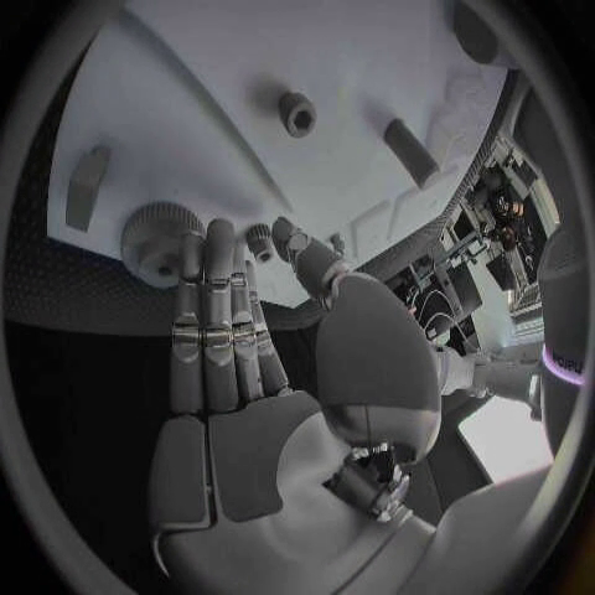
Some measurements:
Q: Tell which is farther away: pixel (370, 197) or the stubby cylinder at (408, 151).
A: Pixel (370, 197), I'd say.
